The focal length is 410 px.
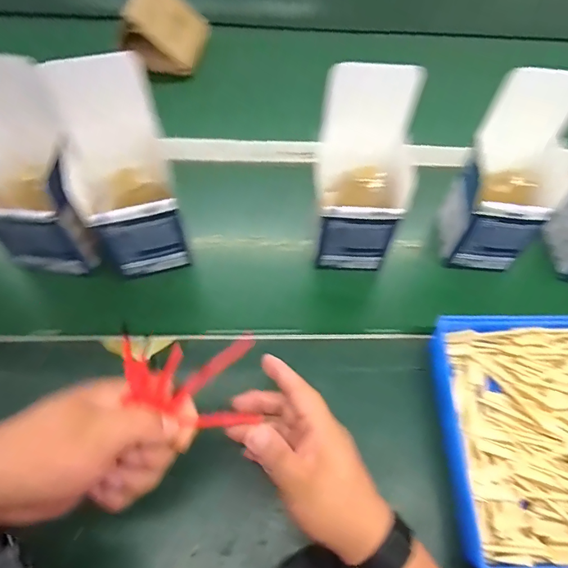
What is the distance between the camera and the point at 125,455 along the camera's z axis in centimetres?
24.9

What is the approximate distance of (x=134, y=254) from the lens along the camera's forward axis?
0.442 m

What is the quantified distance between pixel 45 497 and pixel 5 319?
0.395 meters

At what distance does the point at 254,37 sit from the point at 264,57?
0.030 m

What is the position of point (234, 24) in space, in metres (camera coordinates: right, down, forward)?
(-0.073, -0.392, 0.720)

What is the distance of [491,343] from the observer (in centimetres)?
41.4

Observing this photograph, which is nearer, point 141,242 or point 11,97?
point 11,97

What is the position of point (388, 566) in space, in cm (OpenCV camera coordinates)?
(7.2, 19.2, 24.7)

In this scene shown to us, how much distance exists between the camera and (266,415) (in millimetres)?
343

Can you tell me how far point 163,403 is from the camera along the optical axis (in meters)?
0.269

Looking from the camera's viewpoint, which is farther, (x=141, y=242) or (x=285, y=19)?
(x=285, y=19)

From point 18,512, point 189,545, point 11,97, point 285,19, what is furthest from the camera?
point 285,19

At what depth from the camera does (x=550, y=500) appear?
1.046 feet

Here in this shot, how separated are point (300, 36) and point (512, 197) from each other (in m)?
0.490

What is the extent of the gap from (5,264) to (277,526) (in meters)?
0.439

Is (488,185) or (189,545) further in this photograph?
(488,185)

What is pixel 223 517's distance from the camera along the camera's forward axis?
341 mm

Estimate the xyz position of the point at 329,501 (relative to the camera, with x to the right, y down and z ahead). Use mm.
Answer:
(32, 150, 260)

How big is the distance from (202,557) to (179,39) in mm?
666

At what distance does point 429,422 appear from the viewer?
38.1cm

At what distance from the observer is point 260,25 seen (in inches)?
28.96

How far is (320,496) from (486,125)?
1.280ft

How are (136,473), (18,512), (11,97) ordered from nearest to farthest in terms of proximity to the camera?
(18,512) < (136,473) < (11,97)
